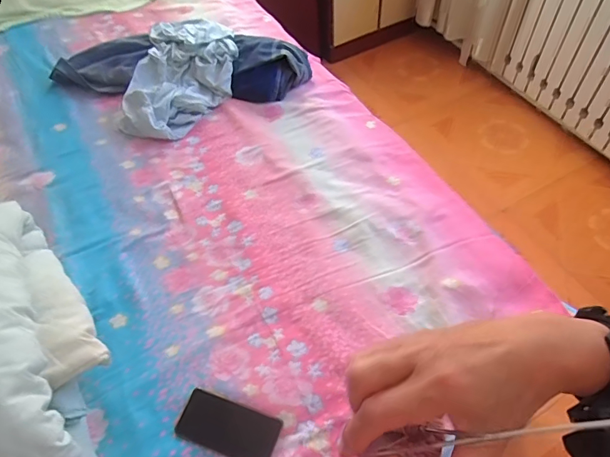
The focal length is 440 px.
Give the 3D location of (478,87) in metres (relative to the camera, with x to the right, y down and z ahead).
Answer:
(0.857, -0.697, 2.120)

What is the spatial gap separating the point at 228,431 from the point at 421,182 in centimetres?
66.3

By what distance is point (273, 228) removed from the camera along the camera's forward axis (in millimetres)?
959

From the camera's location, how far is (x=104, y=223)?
1007mm

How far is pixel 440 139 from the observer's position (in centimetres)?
177.2

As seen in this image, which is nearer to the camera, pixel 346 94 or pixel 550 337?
pixel 550 337

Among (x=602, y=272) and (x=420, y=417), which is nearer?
(x=420, y=417)

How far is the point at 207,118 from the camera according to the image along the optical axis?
1261 millimetres

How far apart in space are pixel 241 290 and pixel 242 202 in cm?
21.5

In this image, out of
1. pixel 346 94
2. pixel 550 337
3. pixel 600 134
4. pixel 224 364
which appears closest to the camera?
pixel 550 337

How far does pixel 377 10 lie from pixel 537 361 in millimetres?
2212

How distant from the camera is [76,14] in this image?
1666 millimetres

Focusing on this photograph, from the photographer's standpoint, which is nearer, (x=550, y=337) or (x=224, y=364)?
(x=550, y=337)

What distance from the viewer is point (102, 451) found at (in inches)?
27.58

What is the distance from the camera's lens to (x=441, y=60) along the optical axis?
2.138m

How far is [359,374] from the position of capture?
0.244 meters

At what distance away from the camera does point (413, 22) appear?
2.157 m

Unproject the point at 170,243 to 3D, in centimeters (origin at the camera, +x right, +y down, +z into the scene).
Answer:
(-28.6, 3.3, 95.9)

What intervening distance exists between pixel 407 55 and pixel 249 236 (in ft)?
5.250

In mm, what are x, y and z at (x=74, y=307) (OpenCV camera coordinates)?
(-370, 128, 731)

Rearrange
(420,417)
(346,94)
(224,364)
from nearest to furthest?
(420,417) < (224,364) < (346,94)

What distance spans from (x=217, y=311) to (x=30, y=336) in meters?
0.305

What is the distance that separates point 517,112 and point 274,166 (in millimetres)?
1439
